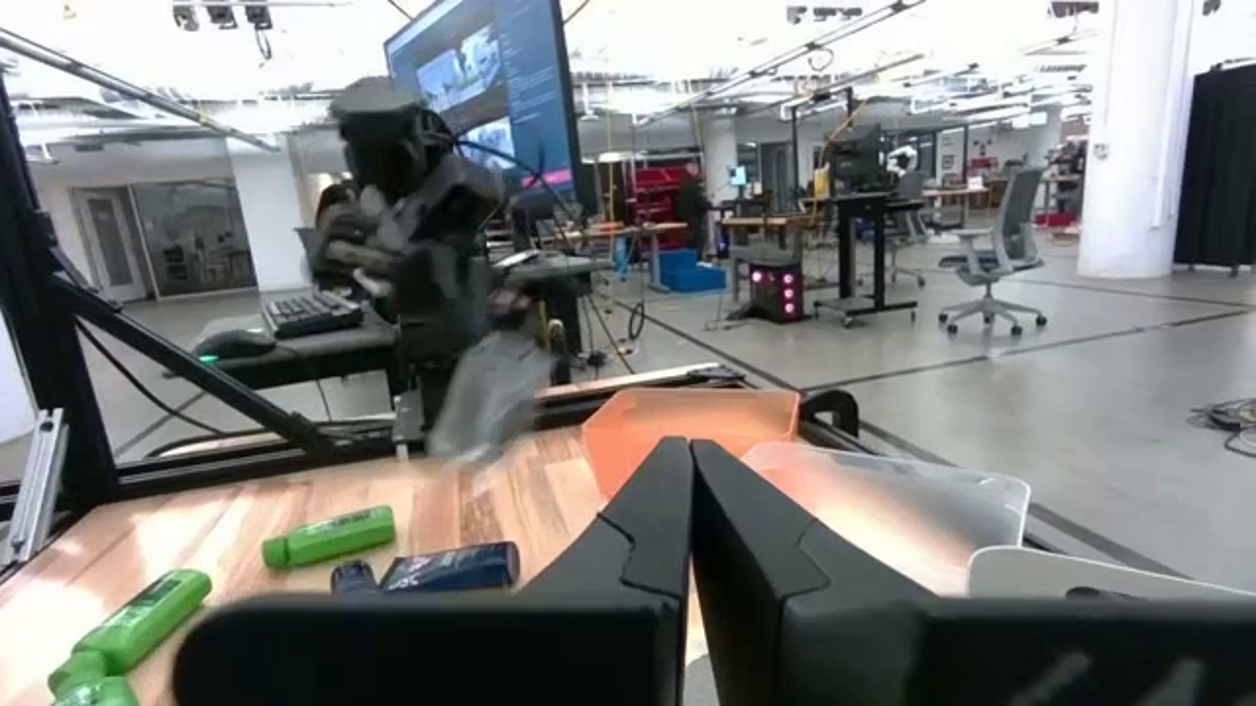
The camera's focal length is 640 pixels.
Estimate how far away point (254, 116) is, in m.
5.02
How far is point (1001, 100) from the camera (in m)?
6.27
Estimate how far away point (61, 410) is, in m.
0.63
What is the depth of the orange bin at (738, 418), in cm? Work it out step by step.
True size ≈ 20.1 cm
Edge pixels: (588, 453), (786, 390)
Size in the image = √((786 − 588)² + (453 − 390)²) = 208 px
Depth = focal length × true size / size in the image = 640 × 20.1 / 208 = 61.8 cm
